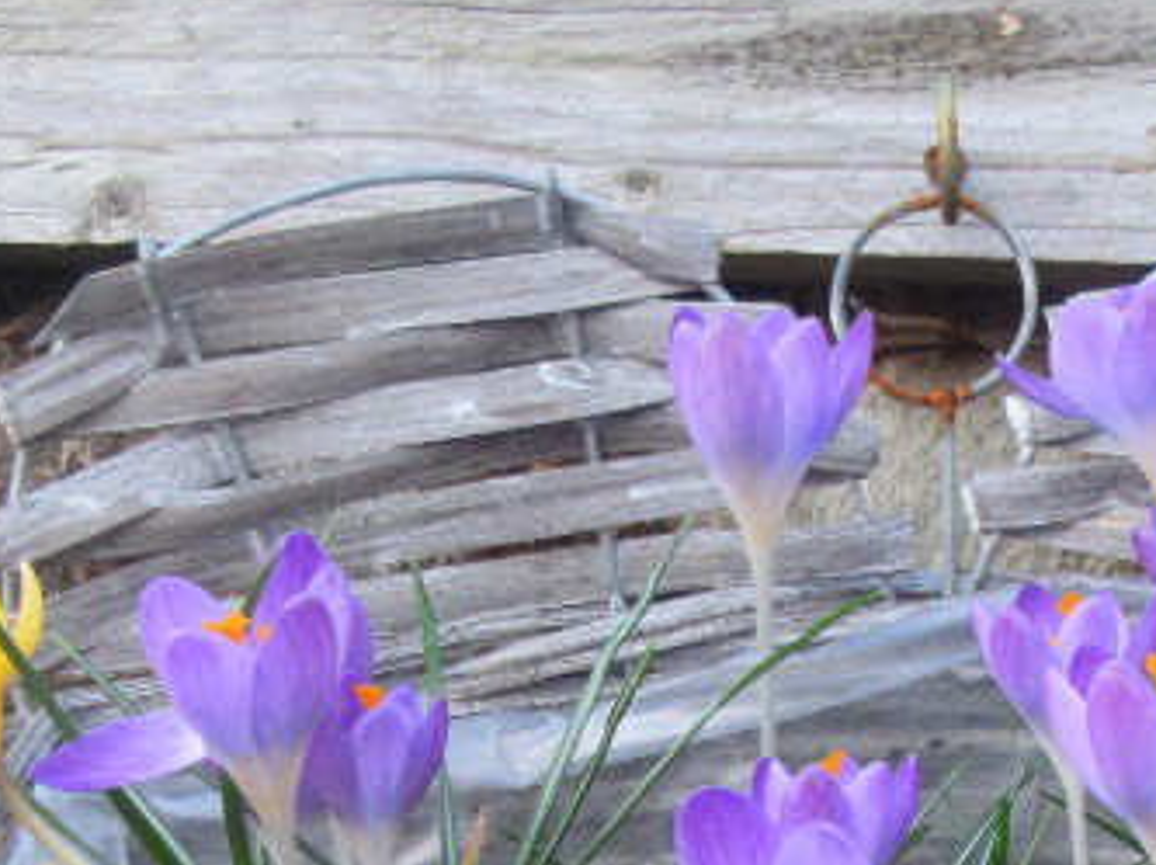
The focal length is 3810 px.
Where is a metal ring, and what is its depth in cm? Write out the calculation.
Pixel: (925, 210)
Edge pixels: (852, 237), (1039, 303)
Apparent size = √((1039 − 852)² + (303 − 237)²) = 198 px
Physical size ≈ 3.6 cm
Depth = focal length × physical size / apparent size = 3810 × 3.6 / 198 = 69.3 cm
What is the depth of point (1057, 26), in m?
0.75
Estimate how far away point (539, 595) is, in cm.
71.4
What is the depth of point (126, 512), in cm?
68.3
